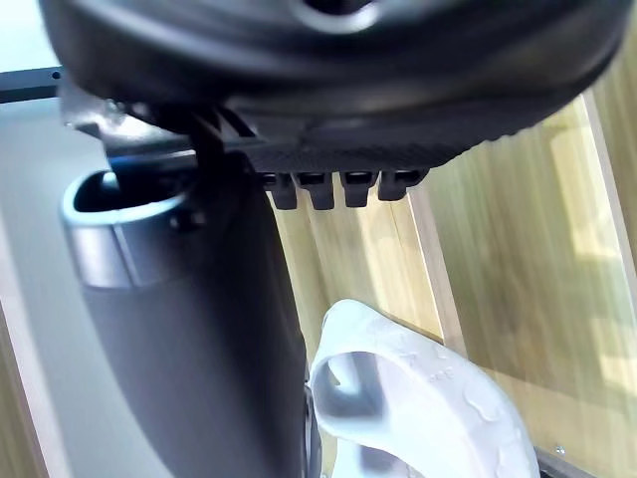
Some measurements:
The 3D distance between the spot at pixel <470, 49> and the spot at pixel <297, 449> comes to 9 centimeters.
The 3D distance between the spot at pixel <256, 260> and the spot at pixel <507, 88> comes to 5 centimeters.
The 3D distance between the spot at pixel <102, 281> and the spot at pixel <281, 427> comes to 5 centimeters.
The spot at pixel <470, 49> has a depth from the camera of 4 centimeters.
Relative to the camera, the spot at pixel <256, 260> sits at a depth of 6 centimeters.
